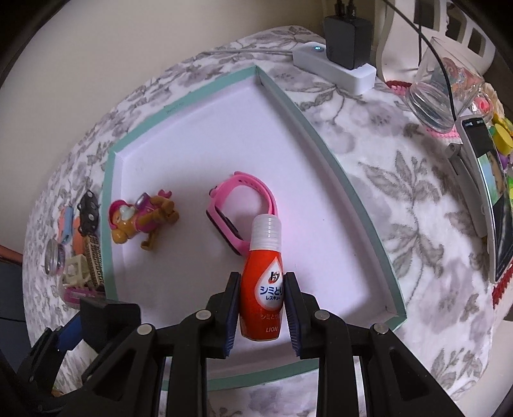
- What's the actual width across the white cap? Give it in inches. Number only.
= 0.7
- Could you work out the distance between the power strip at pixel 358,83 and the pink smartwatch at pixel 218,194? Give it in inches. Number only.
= 8.0
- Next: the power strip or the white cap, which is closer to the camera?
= white cap
